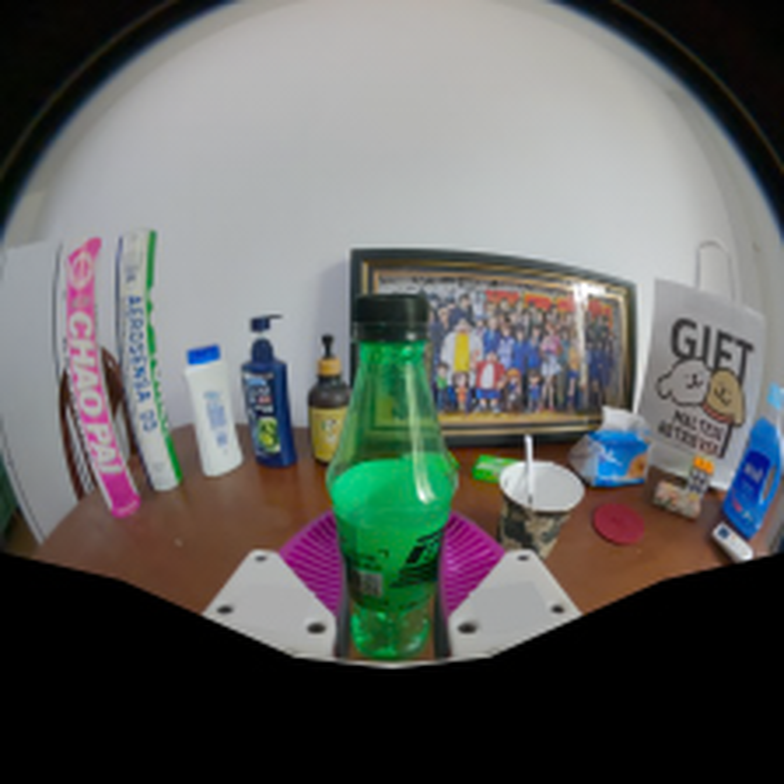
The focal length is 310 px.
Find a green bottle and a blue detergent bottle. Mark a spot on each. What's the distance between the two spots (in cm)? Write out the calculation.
Green bottle: at (390, 477), depth ≈ 9.8 cm
Blue detergent bottle: at (264, 379), depth ≈ 42.8 cm
Offset in the image plane ≈ 19.5 cm
Depth offset = 42.8 - 9.8 = 33.0 cm
Distance = √(offset in the image plane² + depth offset²) = √(19.5² + 33.0²) = 38.3 cm
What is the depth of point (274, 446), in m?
0.460
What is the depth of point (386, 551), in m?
0.101
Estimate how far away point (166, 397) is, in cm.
61.4
